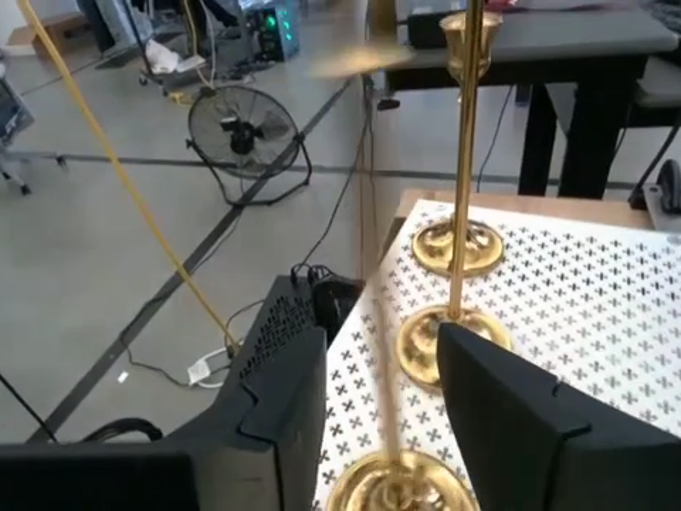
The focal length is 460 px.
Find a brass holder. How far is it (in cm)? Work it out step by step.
Pixel: (409, 484)
Endpoints: (338, 480), (460, 480)
Size in the image = 460 - 338 = 122 px
Real size ≈ 5.5 cm
Depth = focal length * real size / size in the image = 460 * 5.5 / 122 = 20.7 cm
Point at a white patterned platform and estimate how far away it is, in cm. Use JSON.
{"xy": [605, 295], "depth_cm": 28.6}
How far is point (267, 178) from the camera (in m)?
2.492
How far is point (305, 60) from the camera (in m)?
4.100
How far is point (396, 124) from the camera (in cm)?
288.8
